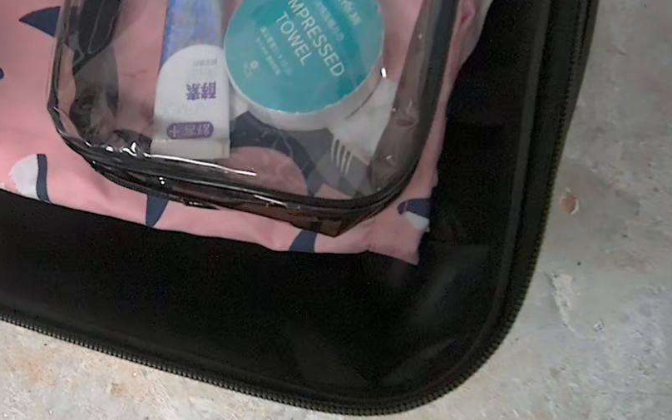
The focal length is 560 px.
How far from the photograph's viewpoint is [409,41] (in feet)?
0.72

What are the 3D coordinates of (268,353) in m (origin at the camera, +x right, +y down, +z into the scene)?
(-0.026, 0.050, 0.206)

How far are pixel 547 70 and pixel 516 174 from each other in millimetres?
34

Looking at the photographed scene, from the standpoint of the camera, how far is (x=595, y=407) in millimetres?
285

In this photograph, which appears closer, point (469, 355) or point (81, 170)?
point (469, 355)

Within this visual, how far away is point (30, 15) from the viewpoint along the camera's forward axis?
0.23 metres

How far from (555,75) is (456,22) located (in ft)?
0.12

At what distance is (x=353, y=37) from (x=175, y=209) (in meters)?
0.10

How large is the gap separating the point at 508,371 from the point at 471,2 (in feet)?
0.51

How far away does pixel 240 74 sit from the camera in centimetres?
22.2

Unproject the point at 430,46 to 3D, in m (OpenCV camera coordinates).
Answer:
(0.029, -0.051, 0.209)

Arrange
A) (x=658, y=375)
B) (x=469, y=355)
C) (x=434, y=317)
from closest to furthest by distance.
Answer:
(x=469, y=355)
(x=434, y=317)
(x=658, y=375)

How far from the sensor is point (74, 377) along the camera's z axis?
0.28 meters

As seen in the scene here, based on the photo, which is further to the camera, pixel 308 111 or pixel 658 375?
pixel 658 375

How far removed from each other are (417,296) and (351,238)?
3.3cm

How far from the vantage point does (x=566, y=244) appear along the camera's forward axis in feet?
0.98

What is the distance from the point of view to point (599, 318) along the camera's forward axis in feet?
0.96

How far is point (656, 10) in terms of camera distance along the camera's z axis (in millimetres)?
322

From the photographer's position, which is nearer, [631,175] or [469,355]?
[469,355]

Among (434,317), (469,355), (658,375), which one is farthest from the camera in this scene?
(658,375)

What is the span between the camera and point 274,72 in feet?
0.72

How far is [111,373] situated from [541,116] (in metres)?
0.23

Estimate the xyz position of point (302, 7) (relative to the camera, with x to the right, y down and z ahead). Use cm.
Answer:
(-1.6, -7.3, 22.5)
